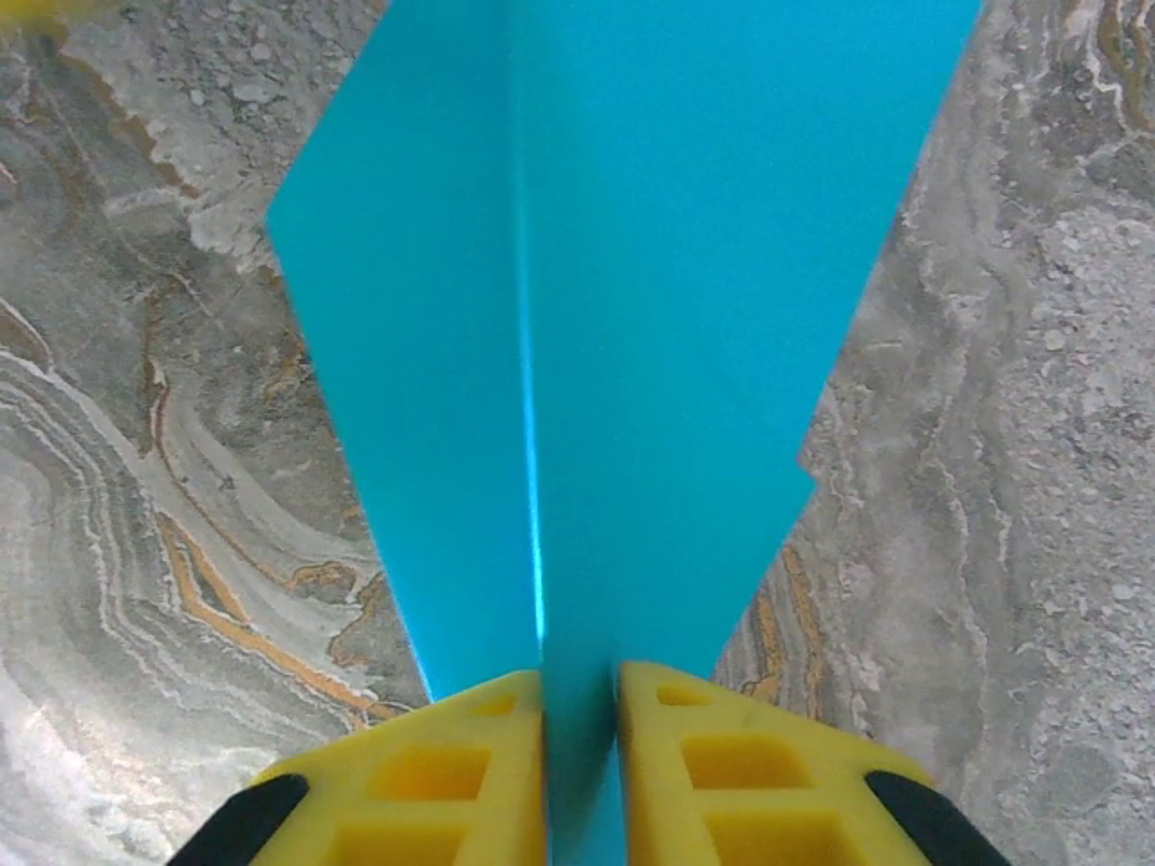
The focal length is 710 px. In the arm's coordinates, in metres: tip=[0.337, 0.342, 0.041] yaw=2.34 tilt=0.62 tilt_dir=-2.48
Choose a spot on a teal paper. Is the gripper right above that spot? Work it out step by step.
Teal paper: pixel (580, 233)
Going straight down, the gripper lands at: (584, 692)
Offset right in the picture ≈ 0.001 m
Offset up in the picture ≈ 0.073 m
Picture right, in the arm's axes = (cos(yaw), sin(yaw)) = (cos(2.34), sin(2.34)) = (-0.696, 0.718)
Picture up, in the arm's axes = (-sin(yaw), cos(yaw)) = (-0.718, -0.696)
Move = offset right × picture right + offset up × picture up = 0.001 × (-0.696, 0.718) + 0.073 × (-0.718, -0.696) = (-0.053, -0.050) m
Goal = tip + move = (0.337, 0.342) + (-0.053, -0.050) = (0.284, 0.292) m
Distance to move = √((-0.053)² + (-0.050)²) = 0.073 m
Lined up (within 0.02 m)? 0.073 ≥ 0.02, so no
